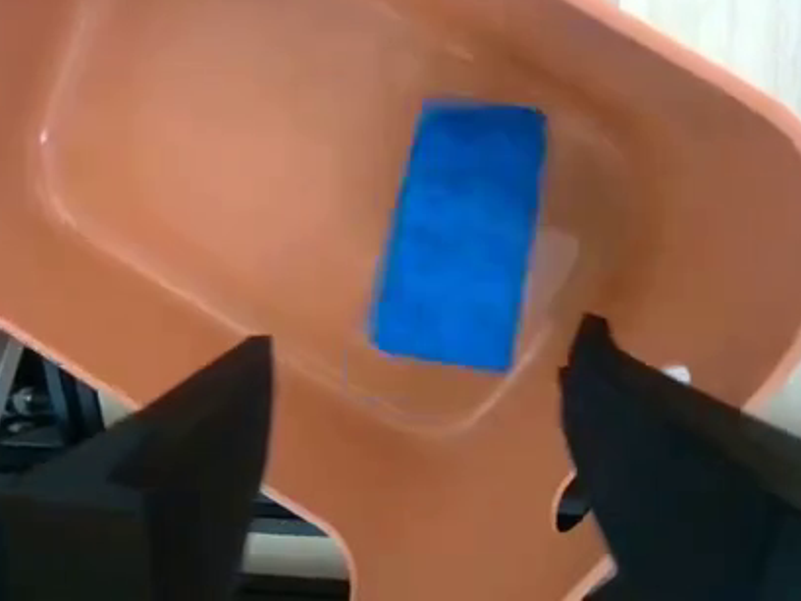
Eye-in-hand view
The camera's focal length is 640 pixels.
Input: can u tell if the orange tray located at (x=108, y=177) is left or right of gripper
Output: Left
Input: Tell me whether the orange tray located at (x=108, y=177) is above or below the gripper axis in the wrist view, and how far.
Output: 0.003 m up
